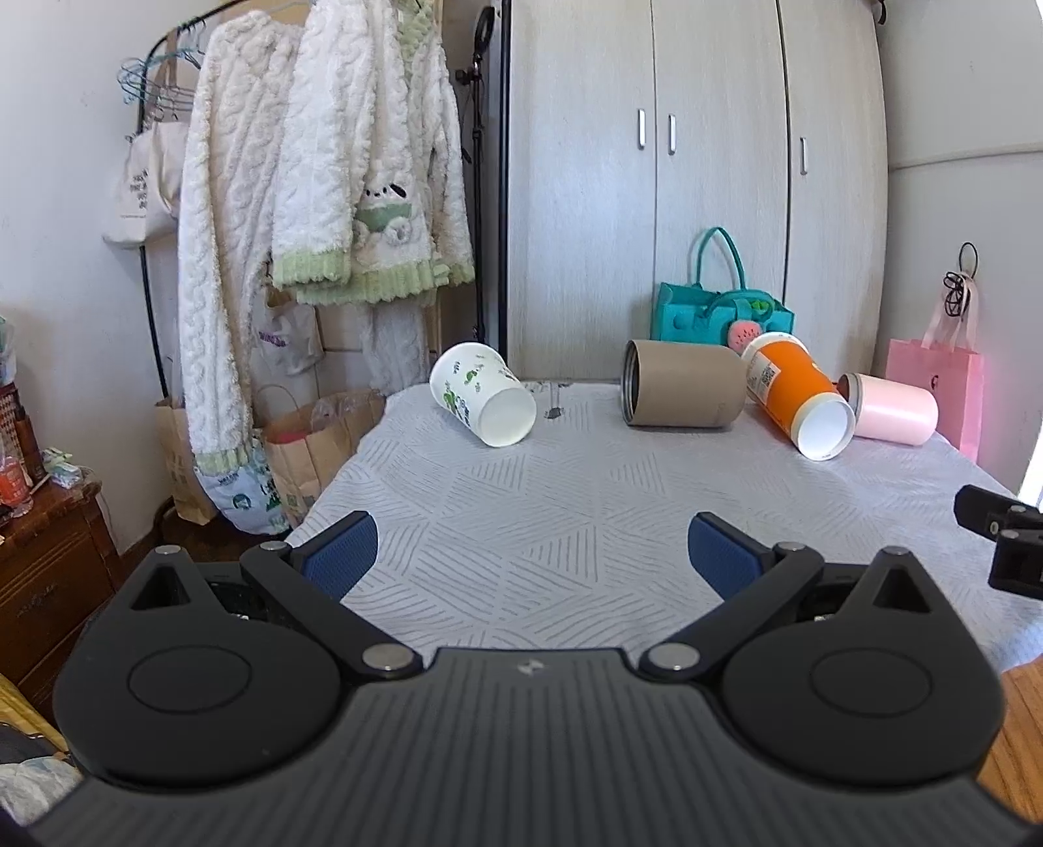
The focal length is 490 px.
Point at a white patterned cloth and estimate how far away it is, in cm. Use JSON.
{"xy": [555, 522], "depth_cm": 29.3}
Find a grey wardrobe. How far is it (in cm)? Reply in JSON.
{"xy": [685, 183], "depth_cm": 100.7}
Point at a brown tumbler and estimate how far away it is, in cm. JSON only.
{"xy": [685, 393], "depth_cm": 39.9}
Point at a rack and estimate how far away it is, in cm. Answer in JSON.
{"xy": [143, 288], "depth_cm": 101.2}
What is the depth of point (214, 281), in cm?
71.4
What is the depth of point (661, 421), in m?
0.413
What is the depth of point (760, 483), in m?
0.333
